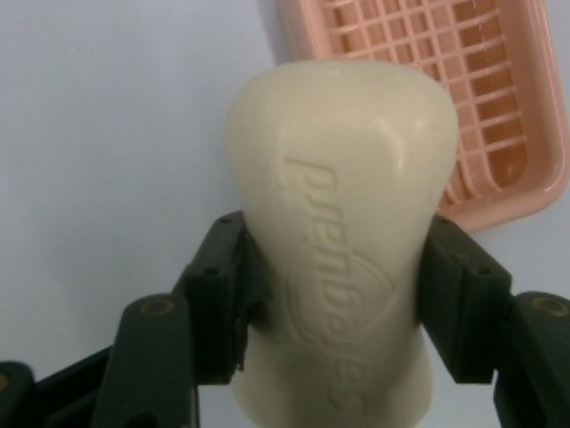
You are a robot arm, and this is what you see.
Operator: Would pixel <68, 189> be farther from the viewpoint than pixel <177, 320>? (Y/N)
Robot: Y.
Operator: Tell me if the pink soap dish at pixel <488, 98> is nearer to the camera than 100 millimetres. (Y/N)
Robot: N.
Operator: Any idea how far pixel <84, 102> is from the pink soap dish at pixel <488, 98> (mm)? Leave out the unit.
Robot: 165
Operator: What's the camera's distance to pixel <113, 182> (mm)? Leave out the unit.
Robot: 163
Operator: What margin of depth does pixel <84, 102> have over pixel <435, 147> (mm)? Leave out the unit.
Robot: 80
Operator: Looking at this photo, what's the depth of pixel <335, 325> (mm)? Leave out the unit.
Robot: 82
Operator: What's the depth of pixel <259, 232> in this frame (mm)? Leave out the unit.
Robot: 85
